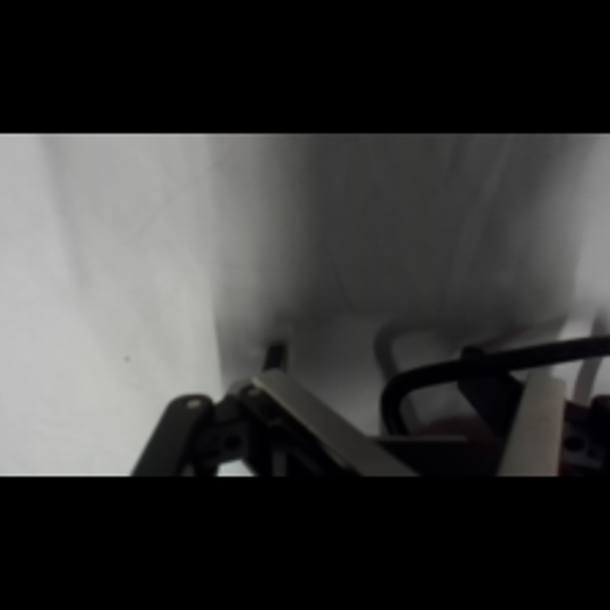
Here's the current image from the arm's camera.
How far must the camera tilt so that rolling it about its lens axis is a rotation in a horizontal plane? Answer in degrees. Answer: approx. 19°
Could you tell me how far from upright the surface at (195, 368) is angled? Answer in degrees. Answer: approx. 90°
